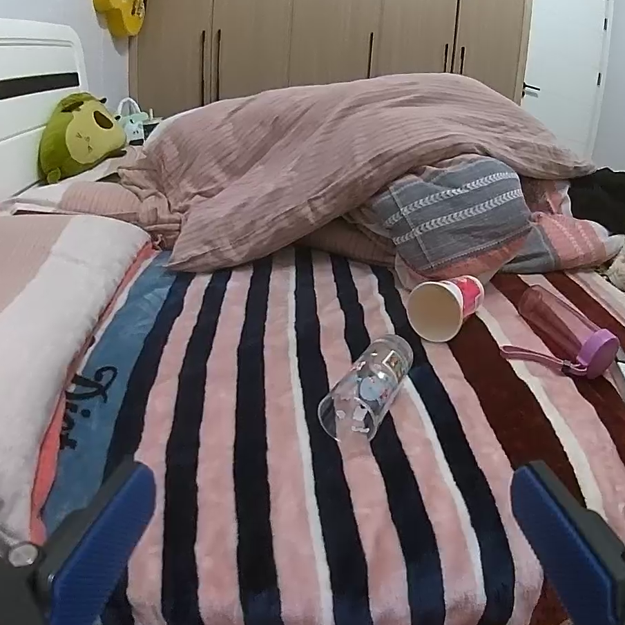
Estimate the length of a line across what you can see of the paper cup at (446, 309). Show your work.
True size ≈ 7.9 cm
Opposite edges: (442, 280), (451, 339)
Size in pixels = sqrt((451 - 442)^2 + (339 - 280)^2) = 60 px
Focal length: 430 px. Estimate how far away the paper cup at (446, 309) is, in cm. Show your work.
Distance = focal length * true size / size in pixels = 430 * 7.9 / 60 = 56.6 cm
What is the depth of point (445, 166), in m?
0.689
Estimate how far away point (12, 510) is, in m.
0.251
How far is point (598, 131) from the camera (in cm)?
263.6
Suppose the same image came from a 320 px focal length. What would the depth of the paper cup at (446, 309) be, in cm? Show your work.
Distance = focal length * true size / size in pixels = 320 * 7.9 / 60 = 42.1 cm
